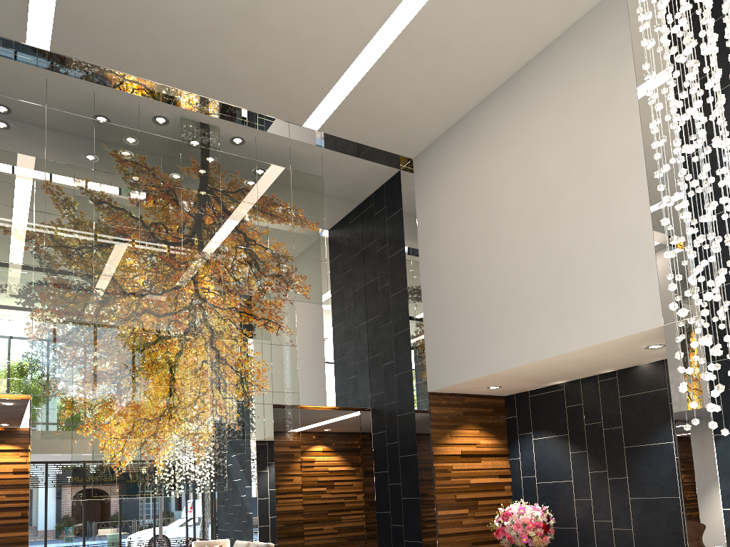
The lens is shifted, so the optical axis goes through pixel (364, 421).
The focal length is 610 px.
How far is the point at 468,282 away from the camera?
7.13 metres

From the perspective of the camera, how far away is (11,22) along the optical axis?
555cm

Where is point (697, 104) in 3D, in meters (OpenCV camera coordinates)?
(1.74, -1.66, 3.21)

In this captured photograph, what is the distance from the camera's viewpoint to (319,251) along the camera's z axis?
25.3 feet

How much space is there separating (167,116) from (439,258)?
3543 millimetres

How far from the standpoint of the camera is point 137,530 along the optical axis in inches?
277

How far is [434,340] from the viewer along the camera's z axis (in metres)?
7.67

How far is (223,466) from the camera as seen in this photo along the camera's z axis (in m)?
6.72

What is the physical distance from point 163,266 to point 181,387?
1337mm

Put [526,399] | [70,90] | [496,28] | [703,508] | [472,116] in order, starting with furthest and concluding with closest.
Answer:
[526,399], [472,116], [70,90], [496,28], [703,508]

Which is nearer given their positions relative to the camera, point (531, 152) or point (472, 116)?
point (531, 152)

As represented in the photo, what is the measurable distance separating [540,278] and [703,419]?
7.25 feet

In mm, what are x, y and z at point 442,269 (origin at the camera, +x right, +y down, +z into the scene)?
(951, -1864, 7560)

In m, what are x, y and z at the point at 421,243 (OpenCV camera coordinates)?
(0.73, -2.30, 7.94)

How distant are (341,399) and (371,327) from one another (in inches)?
46.0

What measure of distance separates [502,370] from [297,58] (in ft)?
12.5

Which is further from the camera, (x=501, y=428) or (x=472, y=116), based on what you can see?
(x=501, y=428)

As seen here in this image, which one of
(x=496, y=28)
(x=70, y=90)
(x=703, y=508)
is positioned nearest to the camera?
(x=703, y=508)

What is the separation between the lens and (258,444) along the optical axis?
7.94m

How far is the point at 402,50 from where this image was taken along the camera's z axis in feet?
20.2

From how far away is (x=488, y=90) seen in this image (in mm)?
6833

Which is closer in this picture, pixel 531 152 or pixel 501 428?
pixel 531 152

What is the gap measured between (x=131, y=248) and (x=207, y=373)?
1520mm
